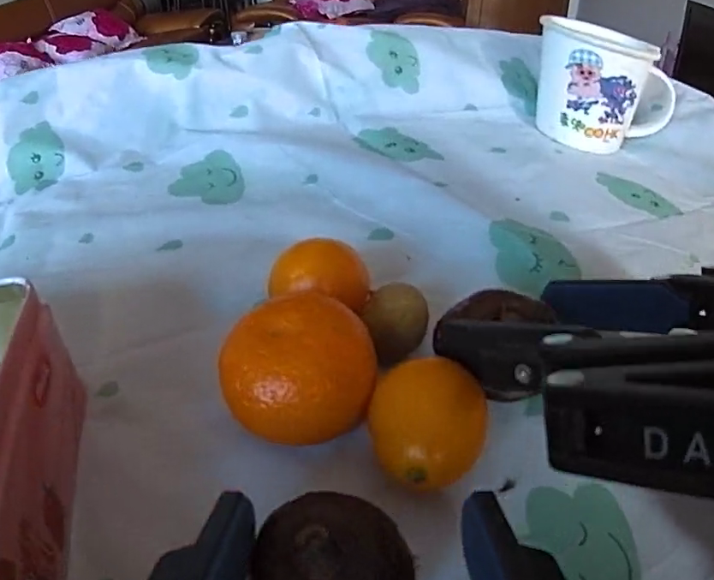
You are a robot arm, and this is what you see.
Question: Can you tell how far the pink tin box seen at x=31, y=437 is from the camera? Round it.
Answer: I'd say 0.12 m.

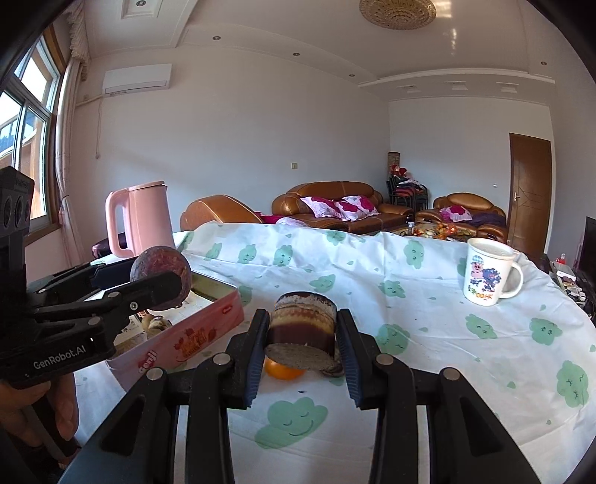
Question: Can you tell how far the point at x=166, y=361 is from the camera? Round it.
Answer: I'd say 0.20 m.

